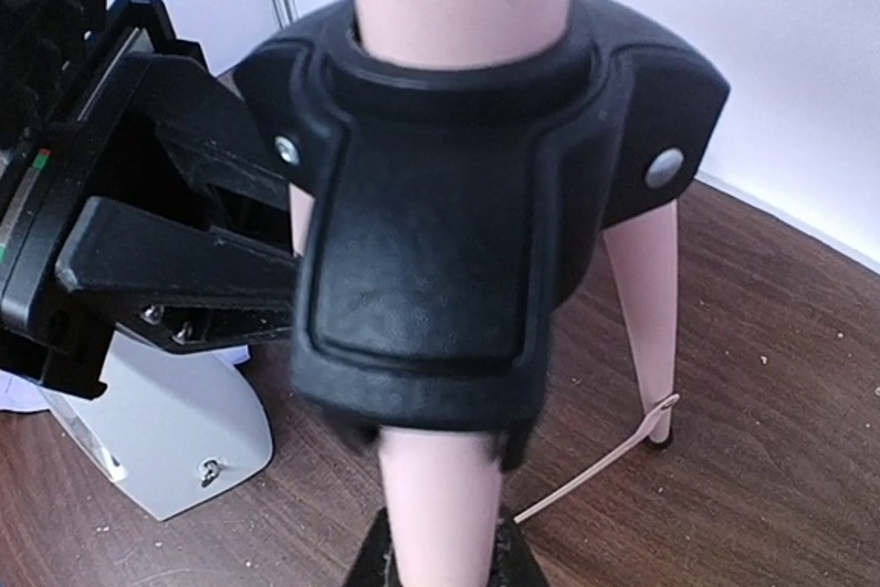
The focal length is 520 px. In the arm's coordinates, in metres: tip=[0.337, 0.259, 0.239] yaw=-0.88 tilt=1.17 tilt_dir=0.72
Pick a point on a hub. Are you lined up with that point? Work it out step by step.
Hub: pixel (462, 225)
Going straight down, the gripper lands at: (446, 529)
Gap right in the image ~ 0.007 m
Gap up in the image ~ 0.004 m
Image right, in the arm's axes = (cos(yaw), sin(yaw)) = (cos(-0.88), sin(-0.88)) = (0.637, -0.771)
Image up, in the arm's axes = (-sin(yaw), cos(yaw)) = (0.771, 0.637)
Move = gap right * image right + gap up * image up = 0.007 * (0.637, -0.771) + 0.004 * (0.771, 0.637) = (0.008, -0.003) m
Goal = tip + move = (0.337, 0.259) + (0.008, -0.003) = (0.345, 0.256) m
Distance to move = sqrt(0.008**2 + (-0.003)**2) = 0.009 m
Lined up (within 0.02 m)? 0.009 < 0.02, so yes
